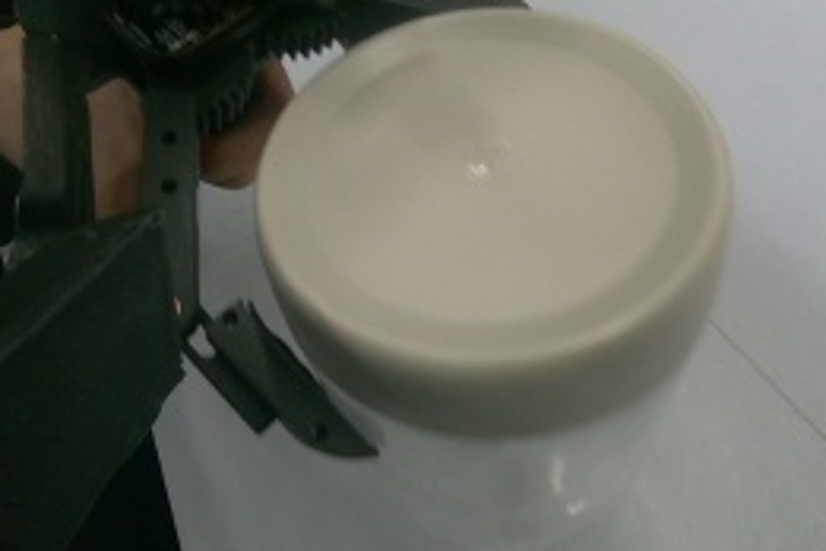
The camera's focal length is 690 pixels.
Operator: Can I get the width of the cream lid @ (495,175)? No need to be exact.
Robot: 0.07 m wide.
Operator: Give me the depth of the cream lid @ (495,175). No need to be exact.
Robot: It's about 0.11 m away.
